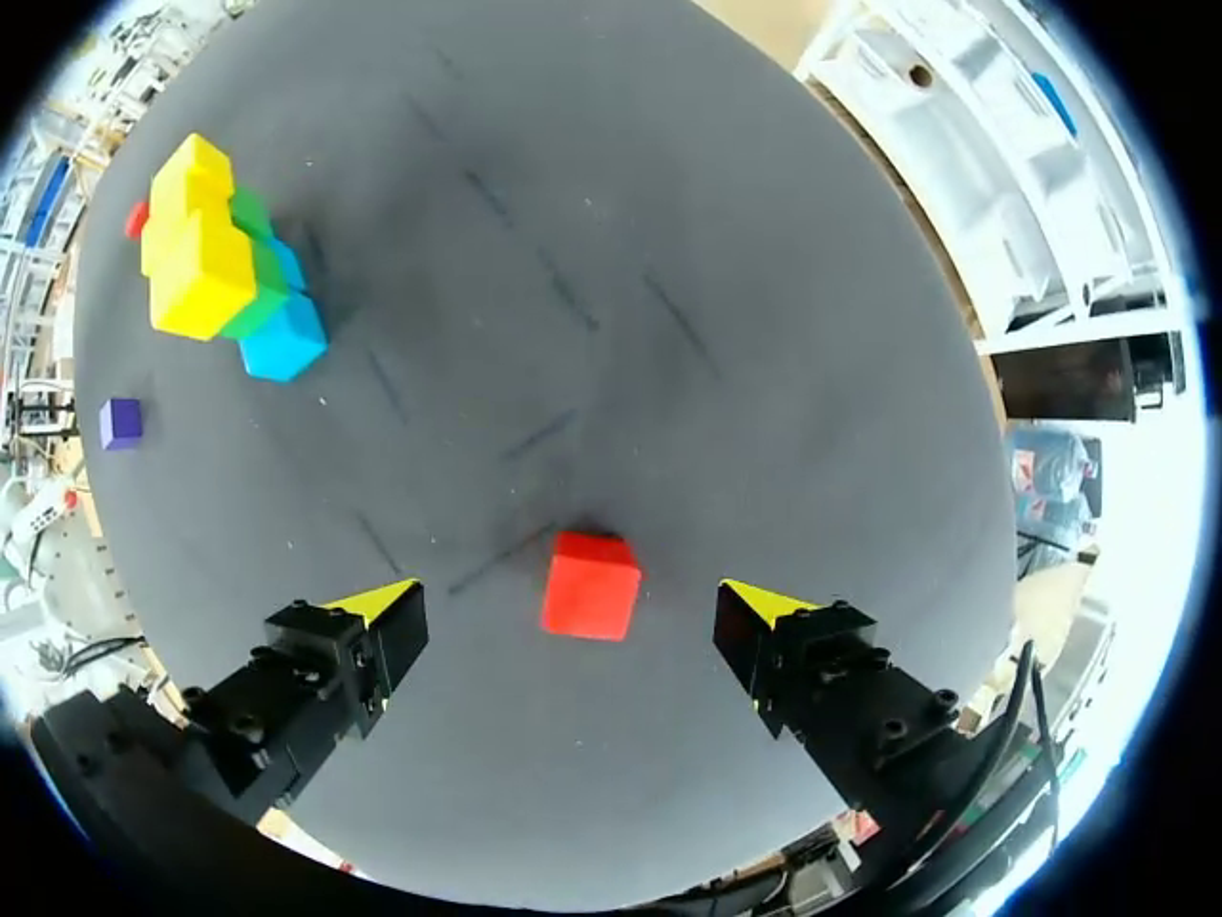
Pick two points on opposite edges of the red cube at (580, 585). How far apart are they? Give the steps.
Physical size ≈ 3.0 cm
Opposite edges: (549, 580), (634, 594)
Size in pixels = sqrt((634 - 549)^2 + (594 - 580)^2) = 86 px
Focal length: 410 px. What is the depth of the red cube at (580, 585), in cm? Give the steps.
Depth = focal length * physical size / size in pixels = 410 * 3.0 / 86 = 14.3 cm
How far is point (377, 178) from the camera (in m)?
0.15
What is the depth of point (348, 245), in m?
0.15
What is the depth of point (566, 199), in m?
0.15
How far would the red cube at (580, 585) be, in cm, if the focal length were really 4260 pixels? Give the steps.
Depth = focal length * physical size / size in pixels = 4260 * 3.0 / 86 = 148.6 cm
